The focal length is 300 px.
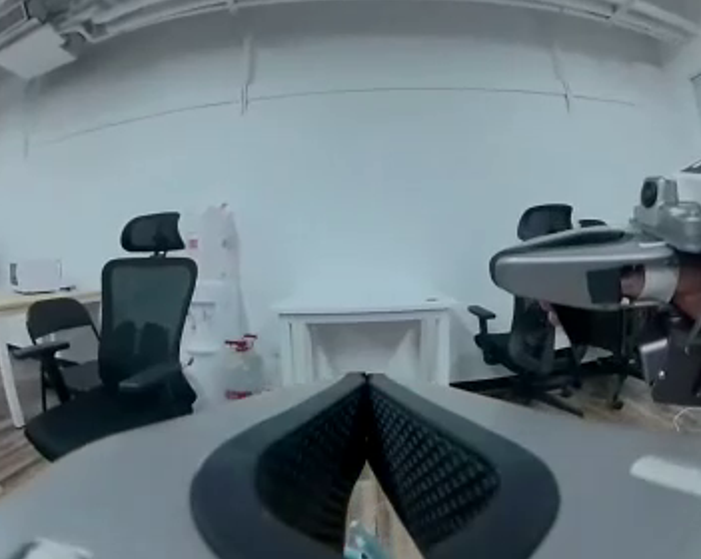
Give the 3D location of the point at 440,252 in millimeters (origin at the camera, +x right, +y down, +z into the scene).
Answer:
(570, -164, 1859)

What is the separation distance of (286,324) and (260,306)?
0.622 m

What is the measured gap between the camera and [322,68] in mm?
1776

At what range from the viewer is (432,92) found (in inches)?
69.11

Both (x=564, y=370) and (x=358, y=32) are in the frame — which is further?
(x=358, y=32)

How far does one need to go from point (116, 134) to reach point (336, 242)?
6.565 feet

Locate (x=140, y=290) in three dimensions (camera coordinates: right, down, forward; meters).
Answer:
(-0.891, 0.070, 1.150)

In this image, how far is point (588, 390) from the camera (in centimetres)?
161.8

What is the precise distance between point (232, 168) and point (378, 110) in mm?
1062

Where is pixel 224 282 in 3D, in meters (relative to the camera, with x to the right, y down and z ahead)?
(-0.783, 0.031, 1.814)

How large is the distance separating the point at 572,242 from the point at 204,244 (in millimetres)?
1875

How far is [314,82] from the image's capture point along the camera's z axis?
1789mm

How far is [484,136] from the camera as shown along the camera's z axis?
1.767 meters

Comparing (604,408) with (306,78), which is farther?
(306,78)

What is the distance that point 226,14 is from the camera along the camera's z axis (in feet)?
5.761

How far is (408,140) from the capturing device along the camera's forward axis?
1.796m

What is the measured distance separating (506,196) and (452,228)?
17.31 inches

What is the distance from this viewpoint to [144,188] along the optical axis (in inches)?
75.43

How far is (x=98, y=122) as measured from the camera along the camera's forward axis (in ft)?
6.173

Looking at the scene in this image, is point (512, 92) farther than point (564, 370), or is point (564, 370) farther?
point (512, 92)

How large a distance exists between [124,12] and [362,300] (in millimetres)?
2465
